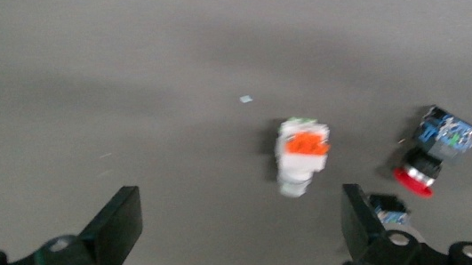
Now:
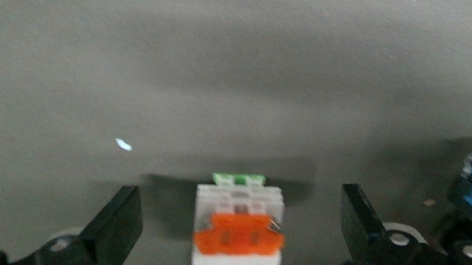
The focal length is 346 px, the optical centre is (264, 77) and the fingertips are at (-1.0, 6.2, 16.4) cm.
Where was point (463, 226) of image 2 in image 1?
[418, 152]
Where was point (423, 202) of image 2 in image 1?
[399, 141]
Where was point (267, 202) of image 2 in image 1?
[320, 130]
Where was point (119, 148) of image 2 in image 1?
[243, 101]
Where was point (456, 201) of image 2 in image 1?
[416, 139]
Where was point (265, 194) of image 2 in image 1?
[319, 126]
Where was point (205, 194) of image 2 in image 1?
[289, 125]
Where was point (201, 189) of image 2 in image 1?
[284, 123]
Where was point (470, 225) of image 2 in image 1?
[421, 151]
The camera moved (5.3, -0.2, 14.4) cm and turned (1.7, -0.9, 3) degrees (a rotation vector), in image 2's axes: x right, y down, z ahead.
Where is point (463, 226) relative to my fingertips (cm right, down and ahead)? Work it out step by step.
Same point in image 1: (418, 152)
Lens distortion: small
Without the rotation = (418, 152) rotated by (-1.7, 0.9, -3) degrees = (430, 155)
Shift in y = 155 - 226 = -71 px
Pixels from centre = 155 - 77 = 78 px
Depth = (focal length × move down - pixels from centre × move ahead) / shift = (346 × (-0.2) - 78 × 14.4) / (-71) = (-69.2 - 1123.2) / (-71) = -1192.4 / (-71) = 16.8 cm
Right of the camera ≈ 9.8 cm
Down from the camera ≈ 7.3 cm
From the fingertips = (right, down, depth) - fingertips = (9.8, 7.3, 16.8) - (-1.0, 6.2, 16.4) = (10.8, 1.1, 0.4) cm
Would the fingertips close on that exact spot? no
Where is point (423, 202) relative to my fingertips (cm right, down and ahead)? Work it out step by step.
Same point in image 1: (399, 141)
Lens distortion: small
Without the rotation = (399, 141) rotated by (-1.7, 0.9, -3) degrees = (410, 145)
Shift in y = 145 - 202 = -57 px
Pixels from centre = 145 - 77 = 68 px
Depth = (focal length × move down - pixels from centre × move ahead) / shift = (346 × (-0.2) - 68 × 14.4) / (-57) = (-69.2 - 979.2) / (-57) = -1048.4 / (-57) = 18.4 cm
Right of the camera ≈ 8.6 cm
Down from the camera ≈ 6.7 cm
From the fingertips = (right, down, depth) - fingertips = (8.6, 6.7, 18.4) - (-1.0, 6.2, 16.4) = (9.6, 0.5, 2.0) cm
Would the fingertips close on that exact spot? no
